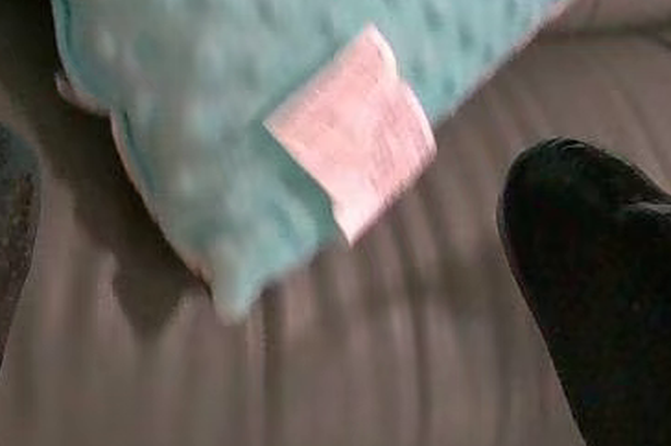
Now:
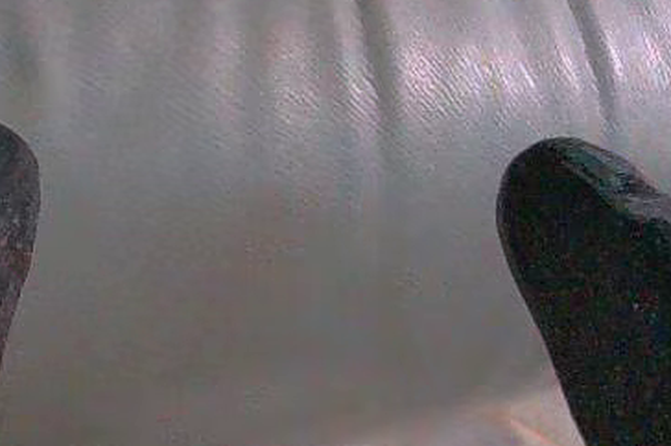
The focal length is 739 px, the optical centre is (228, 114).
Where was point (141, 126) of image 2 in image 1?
[108, 436]
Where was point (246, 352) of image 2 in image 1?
out of view
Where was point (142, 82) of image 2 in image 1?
[112, 407]
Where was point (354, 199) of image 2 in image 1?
out of view
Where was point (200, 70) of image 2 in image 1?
[151, 397]
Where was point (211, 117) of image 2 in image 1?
[155, 428]
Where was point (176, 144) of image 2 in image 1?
out of view
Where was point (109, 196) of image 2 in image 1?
out of view
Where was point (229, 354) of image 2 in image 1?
out of view
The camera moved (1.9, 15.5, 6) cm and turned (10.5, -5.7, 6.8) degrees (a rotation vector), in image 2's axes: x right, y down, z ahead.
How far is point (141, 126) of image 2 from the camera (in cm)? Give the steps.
In image 1: (108, 436)
Lens distortion: small
Without the rotation = (108, 436) rotated by (-10.5, 5.7, -6.8) degrees = (225, 618)
Shift in y = 618 - 126 = 492 px
Pixels from centre = 618 - 114 = 504 px
Depth = (focal length × move down - pixels from centre × move ahead) / shift = (739 × 15.5 - 504 × 6) / 492 = (11454.5 - 3024) / 492 = 8430.5 / 492 = 17.1 cm
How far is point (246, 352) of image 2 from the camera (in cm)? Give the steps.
In image 1: out of view, so can't triangulate
Estimated depth ≈ 18.4 cm
